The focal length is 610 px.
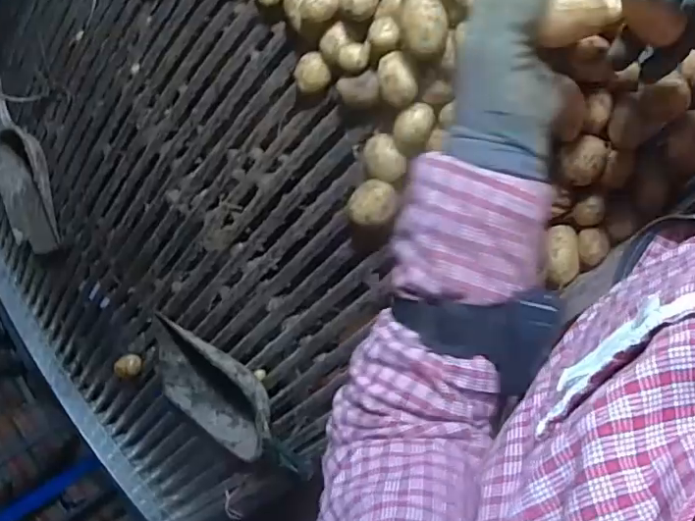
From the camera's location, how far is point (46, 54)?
0.965 m

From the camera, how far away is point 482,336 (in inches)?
15.41

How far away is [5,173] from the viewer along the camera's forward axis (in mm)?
1064

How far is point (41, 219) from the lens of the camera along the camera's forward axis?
3.570 ft

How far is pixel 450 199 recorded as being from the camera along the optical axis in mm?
359

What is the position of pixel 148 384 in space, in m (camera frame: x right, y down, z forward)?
(-0.386, 0.238, 1.098)

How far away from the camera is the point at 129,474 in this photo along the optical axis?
1.251 meters

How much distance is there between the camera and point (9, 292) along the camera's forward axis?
4.240 feet

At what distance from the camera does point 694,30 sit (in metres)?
0.333

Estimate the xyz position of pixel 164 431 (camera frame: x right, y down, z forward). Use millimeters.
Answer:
(-372, 338, 1129)

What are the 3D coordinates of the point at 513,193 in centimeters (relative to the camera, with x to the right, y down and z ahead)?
(9.9, -4.0, 35.2)

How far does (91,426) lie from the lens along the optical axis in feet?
4.126
